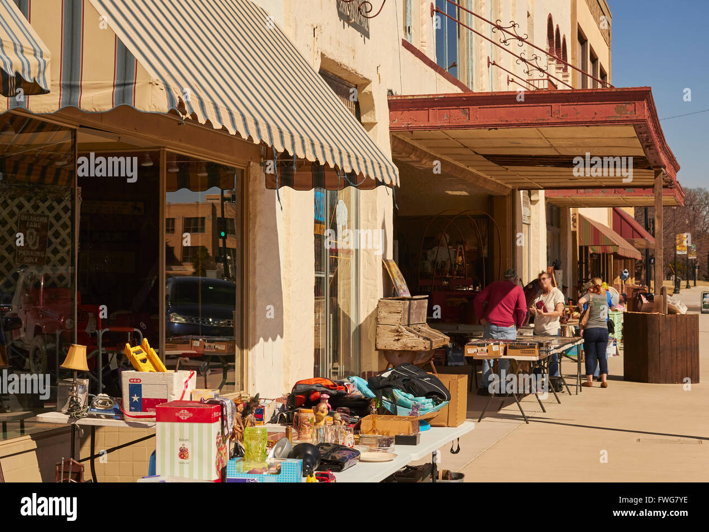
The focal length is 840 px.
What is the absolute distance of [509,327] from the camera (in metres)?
12.4

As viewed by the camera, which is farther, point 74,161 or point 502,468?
point 502,468

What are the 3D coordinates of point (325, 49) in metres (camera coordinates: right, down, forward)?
(-0.38, -2.76, 10.71)

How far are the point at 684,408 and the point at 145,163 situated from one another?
8.09 m

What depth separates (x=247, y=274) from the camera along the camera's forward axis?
9.12m

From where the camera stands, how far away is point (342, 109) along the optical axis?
905cm

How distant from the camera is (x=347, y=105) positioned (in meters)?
11.8

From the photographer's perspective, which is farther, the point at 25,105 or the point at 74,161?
the point at 74,161

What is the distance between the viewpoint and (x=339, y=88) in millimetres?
11695

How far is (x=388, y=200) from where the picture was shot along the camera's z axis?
41.5ft

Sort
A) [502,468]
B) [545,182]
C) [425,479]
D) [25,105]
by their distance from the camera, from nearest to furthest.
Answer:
1. [25,105]
2. [425,479]
3. [502,468]
4. [545,182]

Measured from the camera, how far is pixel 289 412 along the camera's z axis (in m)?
6.30

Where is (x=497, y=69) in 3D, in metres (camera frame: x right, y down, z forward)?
(3.53, -4.86, 20.77)

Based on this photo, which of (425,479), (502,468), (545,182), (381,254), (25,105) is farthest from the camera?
(545,182)

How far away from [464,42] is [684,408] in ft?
32.0

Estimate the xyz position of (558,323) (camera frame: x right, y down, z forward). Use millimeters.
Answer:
(3348, 935, 13775)

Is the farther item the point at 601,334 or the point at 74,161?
the point at 601,334

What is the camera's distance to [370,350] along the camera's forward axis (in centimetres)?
1201

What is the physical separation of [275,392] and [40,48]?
548 centimetres

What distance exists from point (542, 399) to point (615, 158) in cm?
480

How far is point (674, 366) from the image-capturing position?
14267 millimetres

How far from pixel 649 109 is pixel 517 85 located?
11745 millimetres
